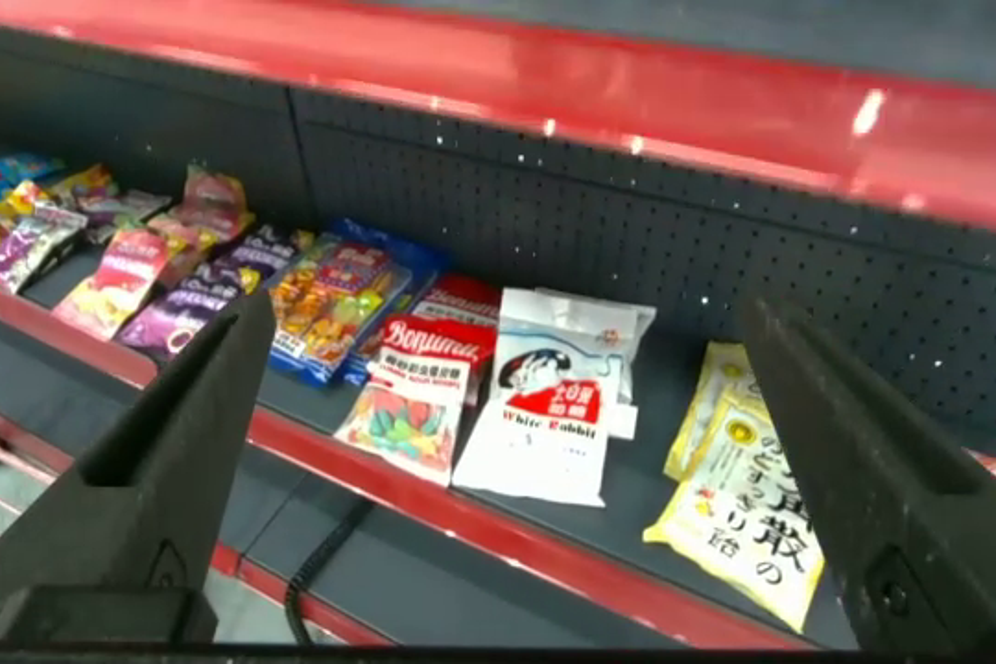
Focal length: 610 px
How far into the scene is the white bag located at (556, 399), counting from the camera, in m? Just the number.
0.582
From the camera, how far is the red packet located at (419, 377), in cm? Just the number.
61.2
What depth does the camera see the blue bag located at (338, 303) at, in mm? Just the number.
701
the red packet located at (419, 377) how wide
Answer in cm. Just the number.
10.2
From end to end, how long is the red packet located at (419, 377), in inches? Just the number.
6.3
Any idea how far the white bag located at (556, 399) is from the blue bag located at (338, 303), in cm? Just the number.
27.8
